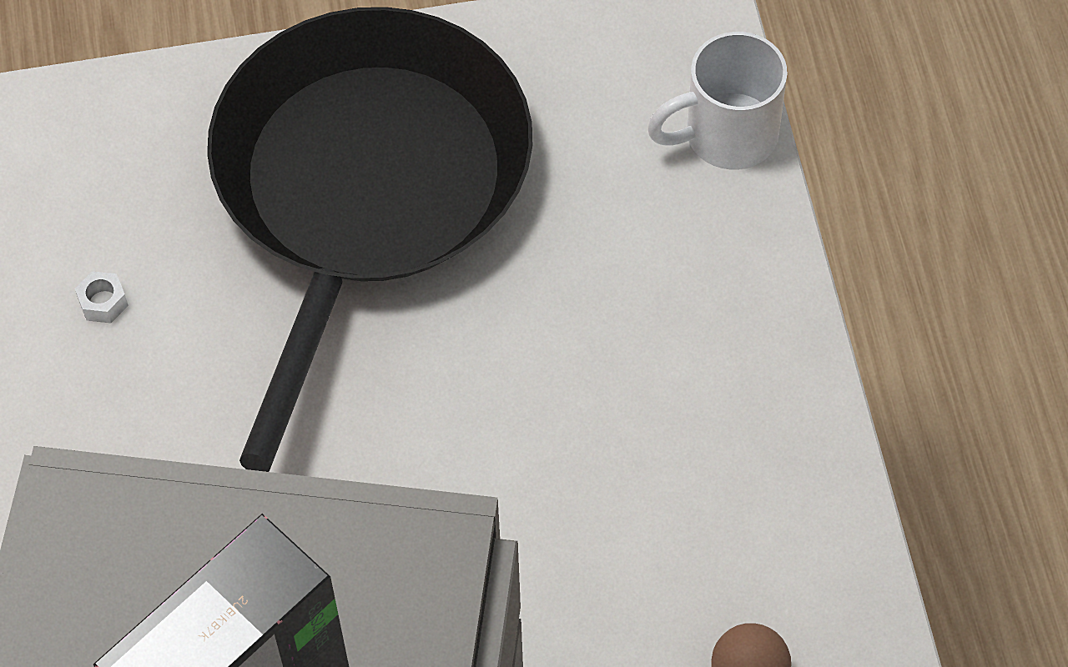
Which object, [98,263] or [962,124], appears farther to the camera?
[962,124]

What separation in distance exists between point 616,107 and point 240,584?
0.983 metres

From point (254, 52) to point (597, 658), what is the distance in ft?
1.757

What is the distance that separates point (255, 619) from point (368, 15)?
994 millimetres

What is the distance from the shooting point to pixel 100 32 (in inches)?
120.68

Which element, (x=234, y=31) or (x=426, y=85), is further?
(x=234, y=31)

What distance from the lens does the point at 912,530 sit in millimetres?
2723

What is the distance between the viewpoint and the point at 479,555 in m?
1.179

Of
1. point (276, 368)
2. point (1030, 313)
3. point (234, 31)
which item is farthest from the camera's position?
point (234, 31)

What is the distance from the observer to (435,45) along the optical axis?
74.57 inches

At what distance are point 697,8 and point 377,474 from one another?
18.43 inches

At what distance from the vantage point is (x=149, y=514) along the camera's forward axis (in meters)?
1.192

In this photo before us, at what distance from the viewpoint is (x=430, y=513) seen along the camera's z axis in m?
1.191

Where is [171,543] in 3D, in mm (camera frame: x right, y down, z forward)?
(-173, 100, 1184)

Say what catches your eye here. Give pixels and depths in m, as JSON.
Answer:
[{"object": "mug", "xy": [734, 83], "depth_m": 1.887}, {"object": "pan", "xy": [363, 162], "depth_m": 1.871}]

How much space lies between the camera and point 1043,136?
9.756 ft

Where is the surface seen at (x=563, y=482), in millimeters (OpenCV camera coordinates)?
(21, 104, 1743)

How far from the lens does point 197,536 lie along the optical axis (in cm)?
118.6
